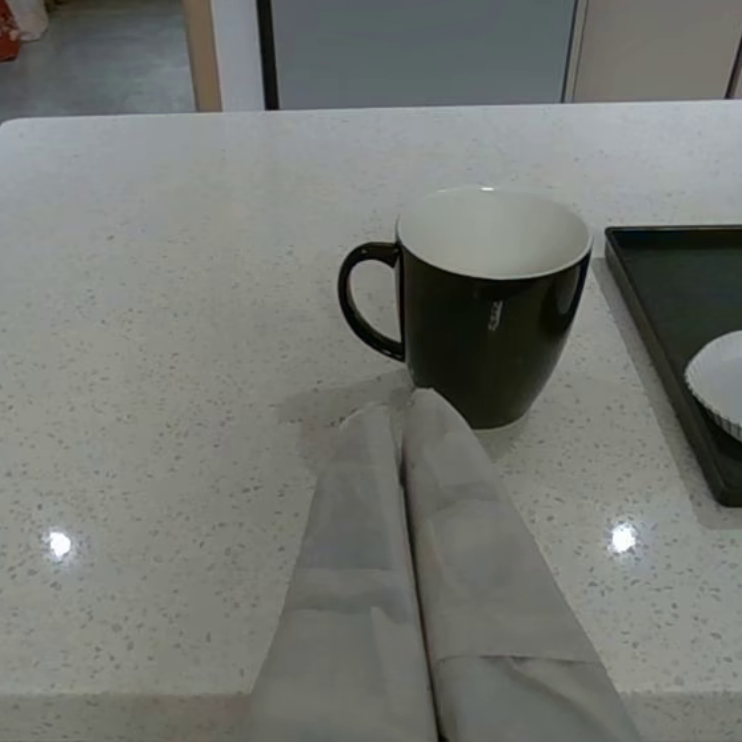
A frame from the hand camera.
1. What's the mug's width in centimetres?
About 9.8 centimeters
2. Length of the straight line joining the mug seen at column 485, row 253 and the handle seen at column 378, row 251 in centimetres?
About 6.3 centimeters
